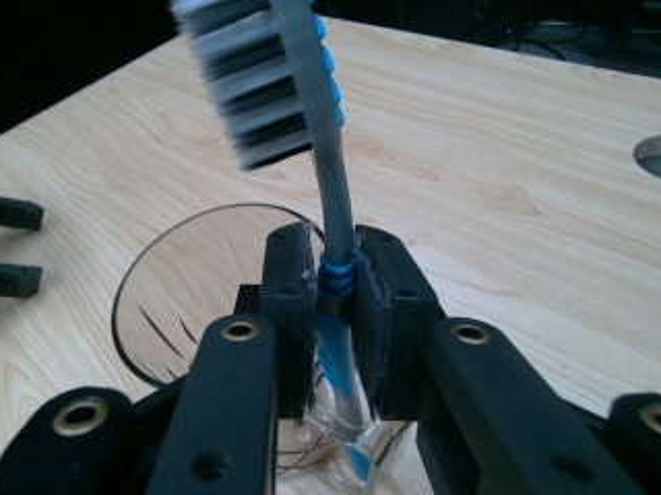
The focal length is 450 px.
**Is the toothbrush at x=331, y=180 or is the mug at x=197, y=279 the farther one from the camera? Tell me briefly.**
That would be the mug.

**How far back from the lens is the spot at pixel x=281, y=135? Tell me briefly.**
It's about 7.7 cm away.

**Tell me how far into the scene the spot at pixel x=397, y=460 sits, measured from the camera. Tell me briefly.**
The depth is 19.8 cm.

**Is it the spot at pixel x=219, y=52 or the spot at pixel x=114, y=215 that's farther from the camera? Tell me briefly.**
The spot at pixel x=114, y=215 is more distant.

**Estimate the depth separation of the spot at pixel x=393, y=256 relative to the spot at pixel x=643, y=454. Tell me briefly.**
That's about 3.5 cm.

